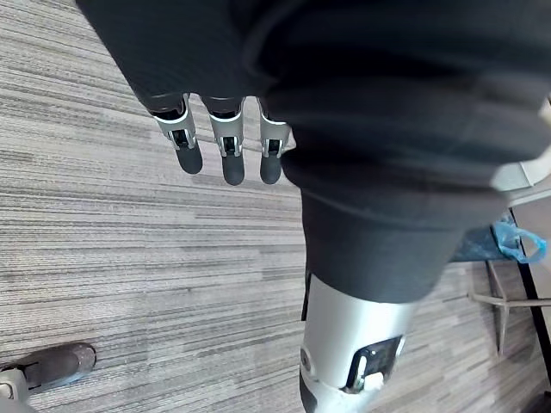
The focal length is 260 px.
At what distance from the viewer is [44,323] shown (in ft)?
1.49

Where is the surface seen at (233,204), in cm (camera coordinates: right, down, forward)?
(-12.8, -2.6, 67.9)

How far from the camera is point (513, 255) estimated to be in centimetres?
98.3

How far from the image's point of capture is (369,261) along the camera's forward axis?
0.223 ft

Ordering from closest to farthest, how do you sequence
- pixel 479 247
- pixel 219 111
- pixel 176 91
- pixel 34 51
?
pixel 176 91 < pixel 219 111 < pixel 34 51 < pixel 479 247

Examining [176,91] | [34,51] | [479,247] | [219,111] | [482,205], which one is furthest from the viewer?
[479,247]

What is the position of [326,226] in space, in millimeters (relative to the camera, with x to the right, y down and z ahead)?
(11, 3, 66)

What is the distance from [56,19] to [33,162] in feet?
1.07

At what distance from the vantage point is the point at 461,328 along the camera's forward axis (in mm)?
1091

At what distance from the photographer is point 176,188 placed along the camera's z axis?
0.61 metres

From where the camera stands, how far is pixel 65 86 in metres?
0.54

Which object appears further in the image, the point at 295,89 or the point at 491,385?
the point at 491,385

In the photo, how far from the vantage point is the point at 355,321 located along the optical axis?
0.252 ft

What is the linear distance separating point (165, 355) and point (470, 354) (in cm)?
118.6

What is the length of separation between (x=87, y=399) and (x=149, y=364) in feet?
0.35

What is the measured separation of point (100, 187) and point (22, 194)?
0.390 ft

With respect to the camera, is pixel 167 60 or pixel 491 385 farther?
pixel 491 385

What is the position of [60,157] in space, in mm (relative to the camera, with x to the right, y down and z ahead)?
(-433, -111, 510)

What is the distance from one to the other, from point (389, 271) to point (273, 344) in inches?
26.27

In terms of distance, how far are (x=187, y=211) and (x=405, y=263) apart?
604mm

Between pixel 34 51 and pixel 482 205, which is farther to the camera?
pixel 34 51

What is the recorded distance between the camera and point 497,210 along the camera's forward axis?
63 millimetres

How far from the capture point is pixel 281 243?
732mm
